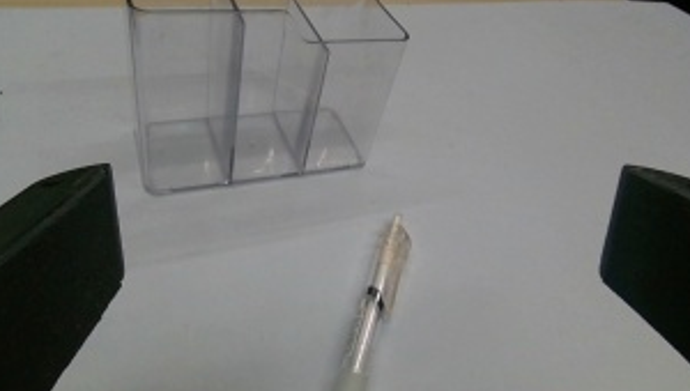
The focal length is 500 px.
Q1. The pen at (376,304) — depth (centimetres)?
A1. About 23.7 centimetres from the camera.

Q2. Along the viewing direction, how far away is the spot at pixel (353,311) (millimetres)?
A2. It's roughly 233 millimetres from the lens.

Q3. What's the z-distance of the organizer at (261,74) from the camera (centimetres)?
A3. Around 23.4 centimetres.

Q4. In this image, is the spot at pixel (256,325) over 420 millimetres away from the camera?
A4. no

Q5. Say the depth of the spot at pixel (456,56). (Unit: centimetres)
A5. Depth: 43.2 centimetres.

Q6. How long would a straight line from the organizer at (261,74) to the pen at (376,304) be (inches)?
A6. ~4.8 inches

